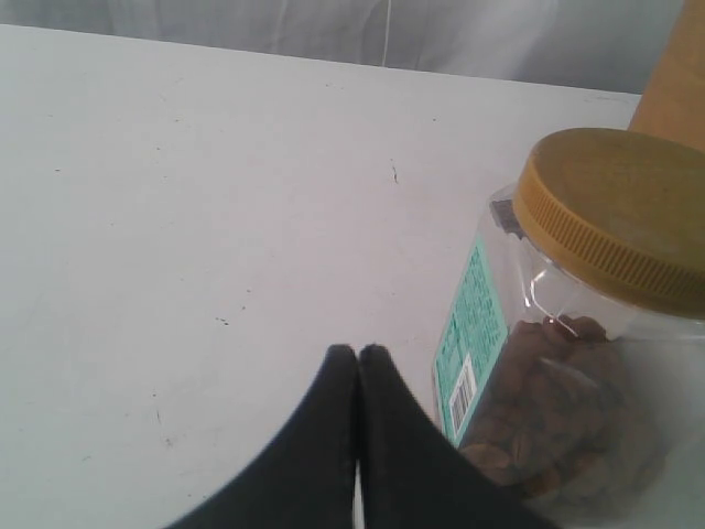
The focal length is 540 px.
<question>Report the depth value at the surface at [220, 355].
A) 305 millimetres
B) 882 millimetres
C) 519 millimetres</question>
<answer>A</answer>
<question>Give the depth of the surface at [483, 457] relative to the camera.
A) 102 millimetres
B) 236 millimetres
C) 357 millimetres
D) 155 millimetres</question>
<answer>B</answer>
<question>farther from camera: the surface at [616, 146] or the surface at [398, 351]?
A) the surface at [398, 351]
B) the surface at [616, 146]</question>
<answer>A</answer>
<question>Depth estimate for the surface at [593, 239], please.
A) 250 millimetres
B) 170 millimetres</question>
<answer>B</answer>
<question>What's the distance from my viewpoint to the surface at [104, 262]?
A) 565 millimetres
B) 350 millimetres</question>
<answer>B</answer>
